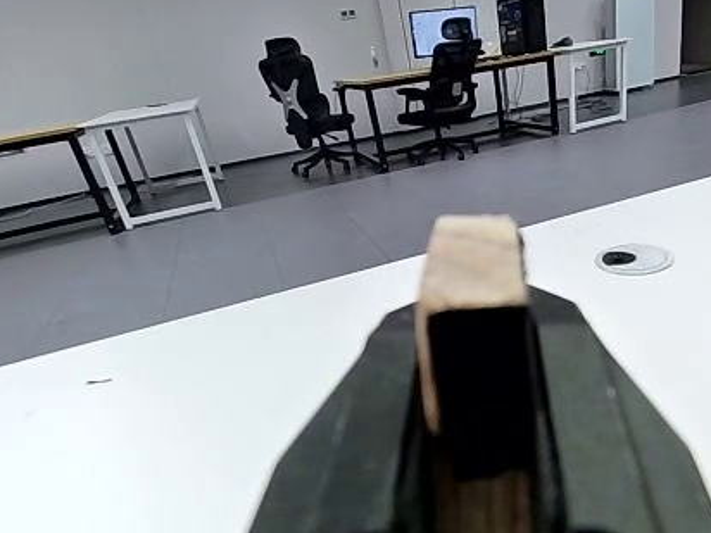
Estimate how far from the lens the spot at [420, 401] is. 69 mm or so.
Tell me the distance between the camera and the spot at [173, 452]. 318 mm from the camera.
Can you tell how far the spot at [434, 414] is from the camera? 68 mm.
